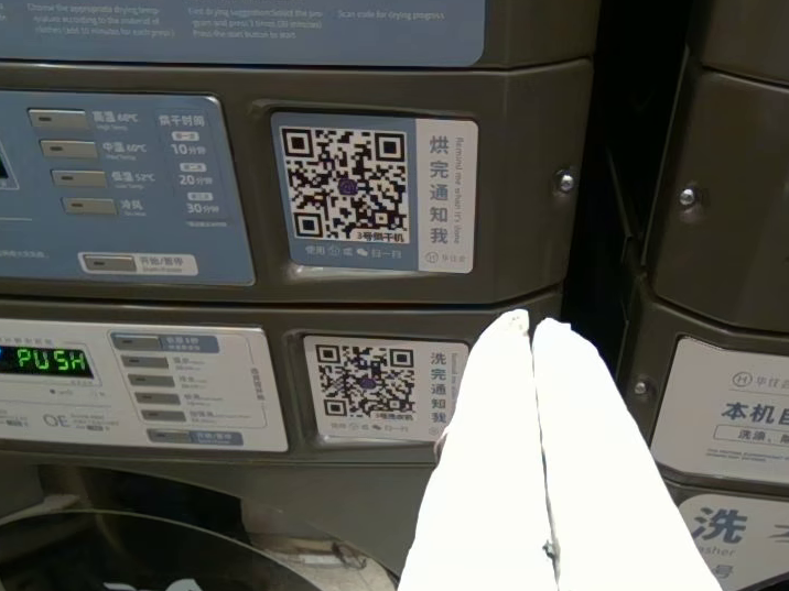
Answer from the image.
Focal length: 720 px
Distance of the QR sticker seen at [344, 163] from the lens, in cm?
Somewhere near 35.6 cm.

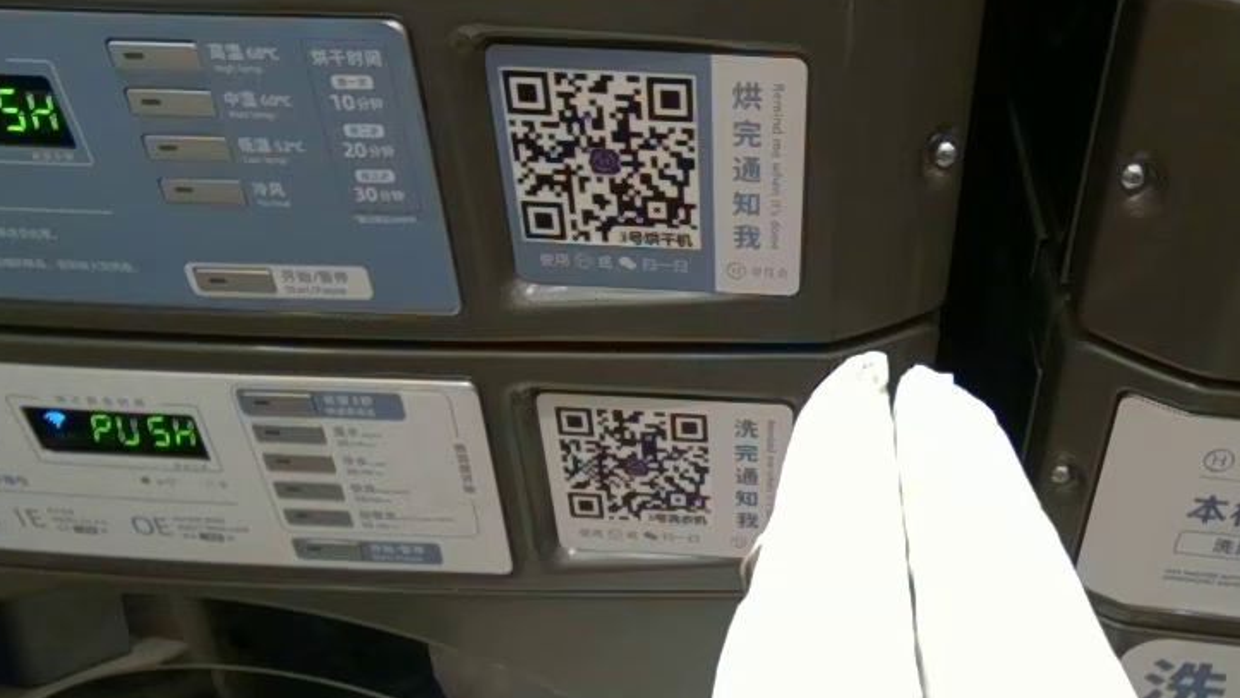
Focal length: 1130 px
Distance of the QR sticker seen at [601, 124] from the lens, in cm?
Somewhere near 35.6 cm.

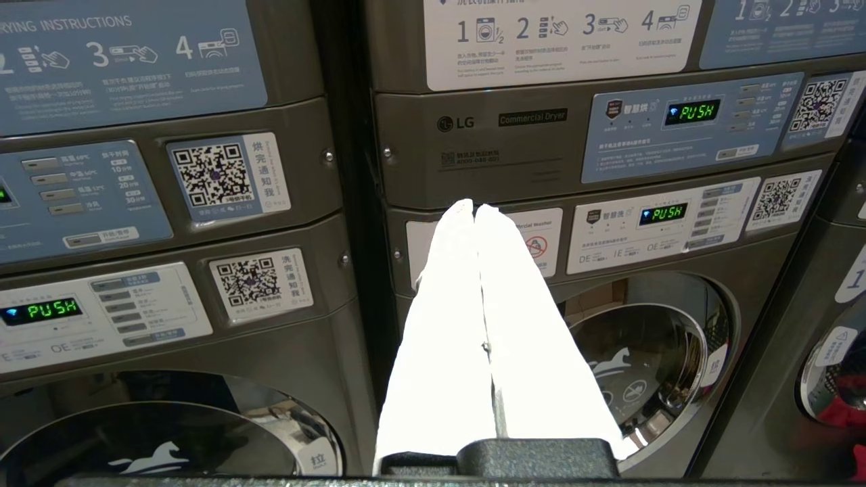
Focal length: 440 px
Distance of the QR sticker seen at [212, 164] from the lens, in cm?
Somewhere near 43.0 cm.

